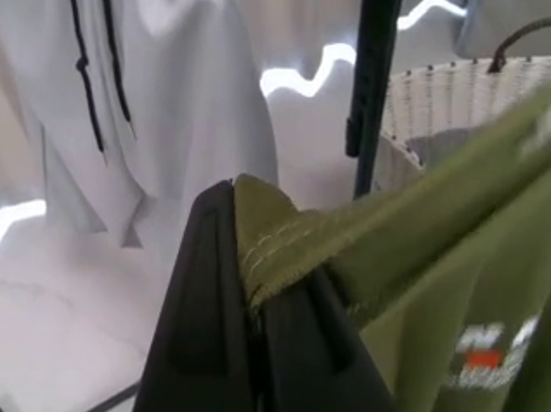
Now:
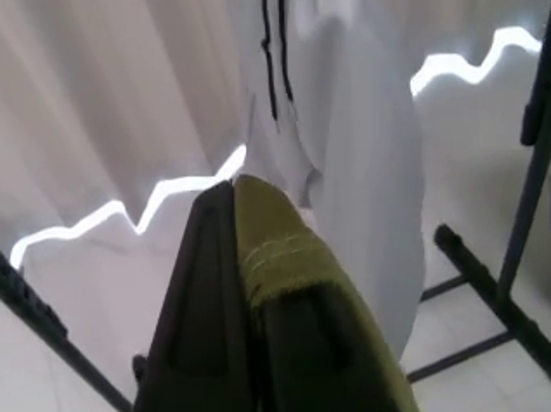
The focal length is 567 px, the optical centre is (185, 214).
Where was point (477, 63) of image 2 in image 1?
[310, 77]
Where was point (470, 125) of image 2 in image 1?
[307, 136]
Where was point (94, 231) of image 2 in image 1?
out of view
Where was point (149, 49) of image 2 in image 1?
out of view
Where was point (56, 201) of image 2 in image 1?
out of view
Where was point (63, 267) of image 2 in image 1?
out of view
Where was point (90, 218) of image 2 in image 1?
out of view
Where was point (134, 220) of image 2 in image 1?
out of view
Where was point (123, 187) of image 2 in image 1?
out of view
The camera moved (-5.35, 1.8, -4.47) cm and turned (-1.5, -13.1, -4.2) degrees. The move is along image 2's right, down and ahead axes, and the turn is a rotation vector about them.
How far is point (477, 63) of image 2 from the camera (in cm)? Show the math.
In image 1: (310, 77)
Lens distortion: small
Without the rotation = (310, 77) rotated by (1.5, 13.1, 4.2) degrees = (469, 64)
Disparity in x = 469 - 477 = -8 px, too small to triangulate
Depth by eye ≈ 149.6 cm
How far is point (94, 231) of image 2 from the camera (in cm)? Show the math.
In image 1: out of view, so can't triangulate
Depth by eye ≈ 147.7 cm
